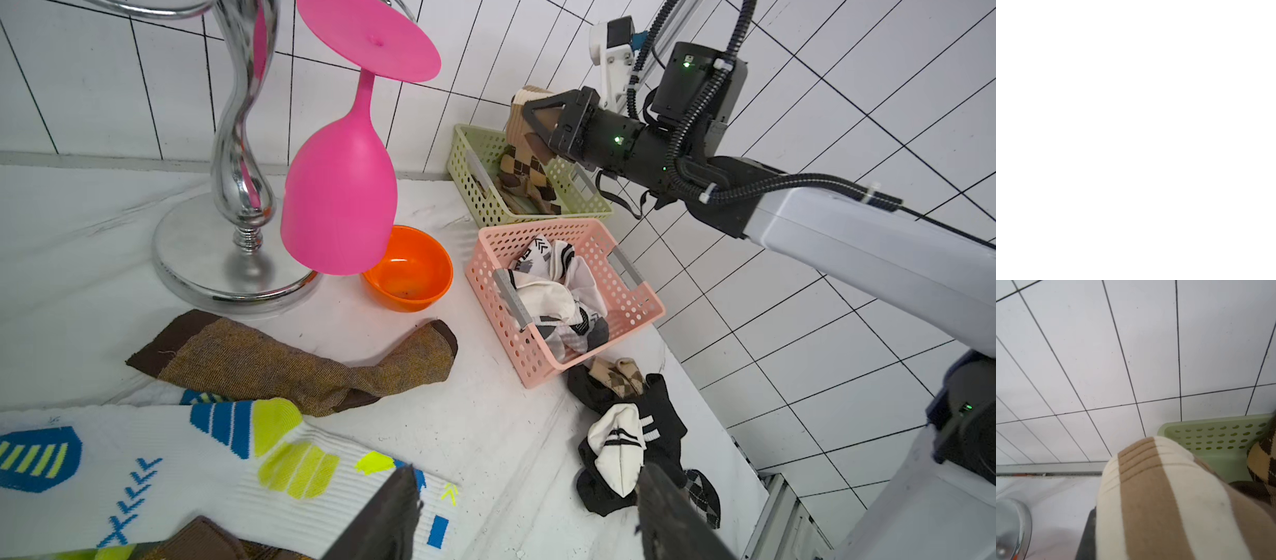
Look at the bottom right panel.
State how much farther from the camera the spot at pixel 1028,427 is than the spot at pixel 1177,381. Answer in cm. Return JSON. Answer: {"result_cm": 7.9}
Looking at this photo, what's the depth of the spot at pixel 1149,300 (cm)? Return JSON. Answer: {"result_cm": 16.4}
Is the spot at pixel 1008,352 at a shallower depth than the spot at pixel 1090,465? Return JSON. Answer: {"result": true}
What's the depth to the spot at pixel 1048,387 (cm)? Return JSON. Answer: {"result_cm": 23.8}
Estimate the real-world distance between the spot at pixel 1056,343 and the spot at pixel 1149,300. Answer in cm. Return JSON. Answer: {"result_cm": 10.7}
Give the depth of the spot at pixel 1056,343 relative to the camera. Answer in cm. Return JSON. Answer: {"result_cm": 19.0}
What is the true 3D distance from the spot at pixel 1028,427 to the spot at pixel 1090,465 (cm)? Return JSON. Answer: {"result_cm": 15.1}
